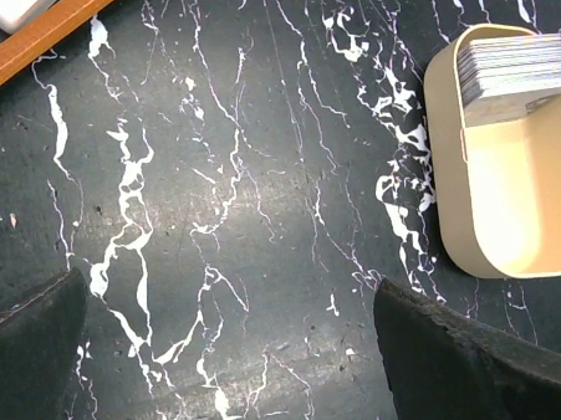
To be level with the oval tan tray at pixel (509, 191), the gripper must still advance 19.3cm.
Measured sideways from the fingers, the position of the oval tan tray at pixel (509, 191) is 22.3cm to the right.
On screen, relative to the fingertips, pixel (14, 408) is lower.
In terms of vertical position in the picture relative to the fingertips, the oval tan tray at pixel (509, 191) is further up.
